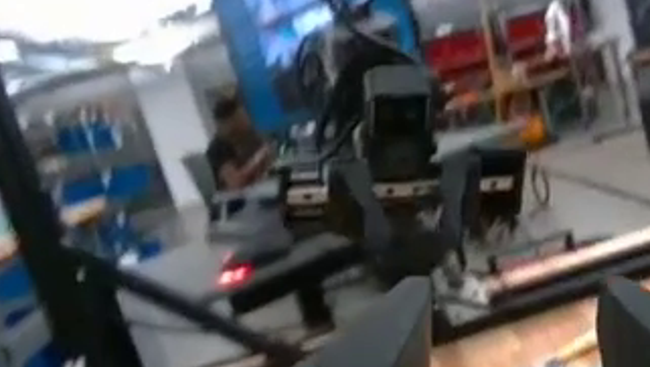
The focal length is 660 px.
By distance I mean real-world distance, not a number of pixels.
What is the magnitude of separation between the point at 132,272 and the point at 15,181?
14.8cm

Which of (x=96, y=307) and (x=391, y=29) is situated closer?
(x=391, y=29)

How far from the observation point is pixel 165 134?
5.386 meters

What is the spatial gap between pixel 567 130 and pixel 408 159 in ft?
17.025

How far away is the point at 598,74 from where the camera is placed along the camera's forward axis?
5153 mm

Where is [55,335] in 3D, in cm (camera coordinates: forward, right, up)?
(76.5, -28.1, -16.3)

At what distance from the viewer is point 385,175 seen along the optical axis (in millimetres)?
493

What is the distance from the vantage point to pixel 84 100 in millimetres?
5414

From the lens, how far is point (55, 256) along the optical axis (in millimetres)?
753

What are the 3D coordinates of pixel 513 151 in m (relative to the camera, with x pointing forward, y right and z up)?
(0.483, 0.143, 0.025)

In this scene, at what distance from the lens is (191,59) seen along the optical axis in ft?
17.295

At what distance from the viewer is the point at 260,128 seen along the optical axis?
1735mm

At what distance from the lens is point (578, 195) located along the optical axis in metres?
4.248

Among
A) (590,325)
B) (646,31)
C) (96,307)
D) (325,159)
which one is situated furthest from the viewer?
(646,31)

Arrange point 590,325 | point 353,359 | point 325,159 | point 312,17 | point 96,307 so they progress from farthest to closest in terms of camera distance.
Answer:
point 312,17 > point 96,307 > point 590,325 > point 325,159 > point 353,359

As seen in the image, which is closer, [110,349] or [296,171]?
[296,171]

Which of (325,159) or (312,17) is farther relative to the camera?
(312,17)

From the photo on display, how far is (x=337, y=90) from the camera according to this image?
0.549m

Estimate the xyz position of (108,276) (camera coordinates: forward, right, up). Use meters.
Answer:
(0.755, -0.225, -0.100)

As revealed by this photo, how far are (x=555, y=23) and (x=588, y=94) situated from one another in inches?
25.41

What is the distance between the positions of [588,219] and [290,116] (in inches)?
102.58

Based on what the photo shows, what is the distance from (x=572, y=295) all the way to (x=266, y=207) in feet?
3.175

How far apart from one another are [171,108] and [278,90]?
3886 millimetres
